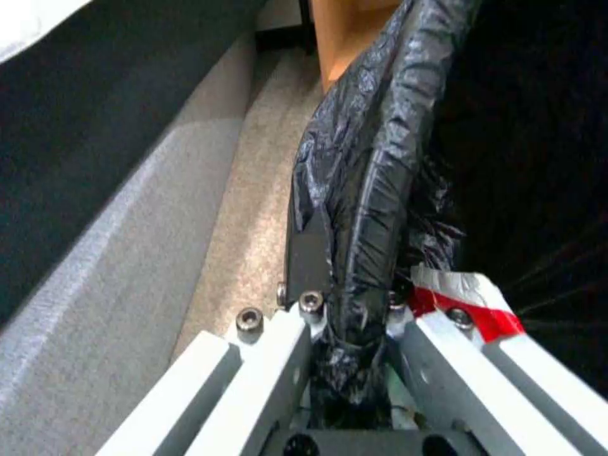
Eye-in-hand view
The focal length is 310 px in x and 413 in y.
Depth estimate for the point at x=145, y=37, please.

Approx. 12.9 inches.

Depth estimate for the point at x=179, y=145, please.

Approx. 16.8 inches.

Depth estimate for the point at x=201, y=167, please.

Approx. 19.5 inches.

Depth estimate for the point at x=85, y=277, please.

Approx. 10.9 inches.

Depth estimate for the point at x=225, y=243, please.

Approx. 20.4 inches.

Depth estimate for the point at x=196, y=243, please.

Approx. 18.7 inches.

